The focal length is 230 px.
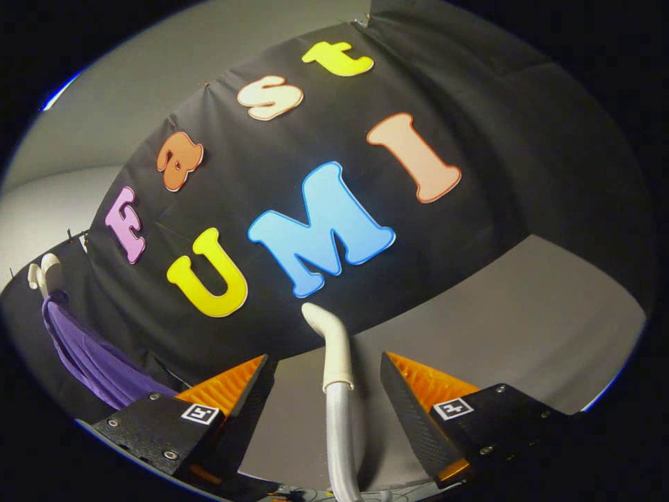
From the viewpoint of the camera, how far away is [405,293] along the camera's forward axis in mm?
636

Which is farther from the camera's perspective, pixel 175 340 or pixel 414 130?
pixel 175 340

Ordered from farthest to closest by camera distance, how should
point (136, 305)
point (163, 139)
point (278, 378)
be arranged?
point (136, 305), point (163, 139), point (278, 378)

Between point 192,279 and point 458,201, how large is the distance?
89.0 cm

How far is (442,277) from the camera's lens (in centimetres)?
61.8

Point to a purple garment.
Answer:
[93,359]

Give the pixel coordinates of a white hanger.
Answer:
(49, 272)

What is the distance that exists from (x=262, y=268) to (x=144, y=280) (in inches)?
21.66

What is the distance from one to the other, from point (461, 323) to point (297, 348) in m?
0.604

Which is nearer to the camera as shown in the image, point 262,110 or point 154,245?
point 262,110

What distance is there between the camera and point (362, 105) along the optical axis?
0.528 m

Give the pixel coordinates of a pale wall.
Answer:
[51, 210]

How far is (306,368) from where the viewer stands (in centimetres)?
33.9

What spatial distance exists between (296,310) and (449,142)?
73.7 cm

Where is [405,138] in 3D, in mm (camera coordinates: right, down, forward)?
(198, -357, 540)

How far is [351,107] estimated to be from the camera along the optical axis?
533mm

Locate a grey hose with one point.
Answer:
[341, 436]

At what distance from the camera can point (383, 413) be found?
0.606ft

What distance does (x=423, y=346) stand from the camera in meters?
0.253

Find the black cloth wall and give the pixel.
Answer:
(497, 139)

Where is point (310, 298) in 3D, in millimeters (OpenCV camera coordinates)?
(-71, 163, 663)

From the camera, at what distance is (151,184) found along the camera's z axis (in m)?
0.631
